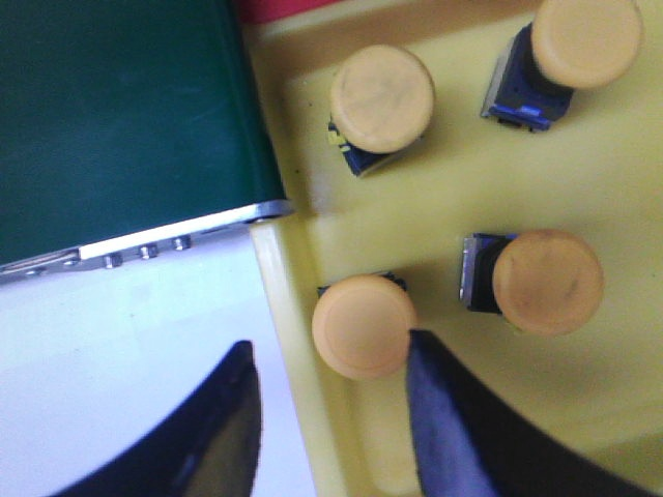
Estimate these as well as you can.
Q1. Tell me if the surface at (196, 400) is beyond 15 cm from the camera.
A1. No

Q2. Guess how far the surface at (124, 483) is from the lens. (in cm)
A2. 6.4 cm

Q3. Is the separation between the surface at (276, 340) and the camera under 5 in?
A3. No

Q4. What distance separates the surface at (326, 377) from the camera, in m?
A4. 0.240 m

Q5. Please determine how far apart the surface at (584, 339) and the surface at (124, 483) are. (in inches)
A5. 9.6 in

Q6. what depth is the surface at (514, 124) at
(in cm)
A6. 24.9 cm

